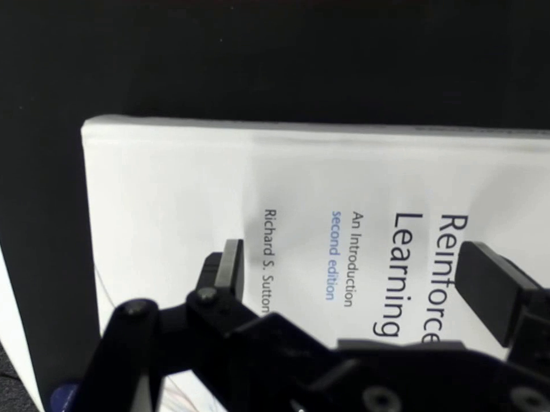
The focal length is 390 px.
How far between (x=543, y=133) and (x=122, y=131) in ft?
0.63

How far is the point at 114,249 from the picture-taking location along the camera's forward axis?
18.5cm

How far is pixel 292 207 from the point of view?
0.575 ft

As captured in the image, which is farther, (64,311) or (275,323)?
(64,311)

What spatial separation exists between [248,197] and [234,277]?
0.179 feet

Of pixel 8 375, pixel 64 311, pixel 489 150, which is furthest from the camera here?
pixel 8 375

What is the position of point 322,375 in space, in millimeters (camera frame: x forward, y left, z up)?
(78, -9, -34)

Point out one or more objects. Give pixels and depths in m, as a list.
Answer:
- cover (169, 177): 0.173 m
- black mat (255, 63): 0.187 m

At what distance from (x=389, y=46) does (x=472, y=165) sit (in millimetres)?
69

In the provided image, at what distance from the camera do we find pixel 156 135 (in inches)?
6.63

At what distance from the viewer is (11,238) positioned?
0.671 ft

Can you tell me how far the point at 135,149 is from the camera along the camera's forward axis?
0.17 metres

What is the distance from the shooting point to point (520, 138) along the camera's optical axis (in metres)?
0.17

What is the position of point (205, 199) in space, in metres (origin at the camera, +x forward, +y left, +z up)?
(0.176, 0.031, 0.003)

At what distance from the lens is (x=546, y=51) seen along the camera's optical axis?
192 millimetres

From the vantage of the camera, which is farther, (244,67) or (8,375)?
(8,375)

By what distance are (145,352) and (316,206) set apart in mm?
103

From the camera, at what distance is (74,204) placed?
7.92 inches
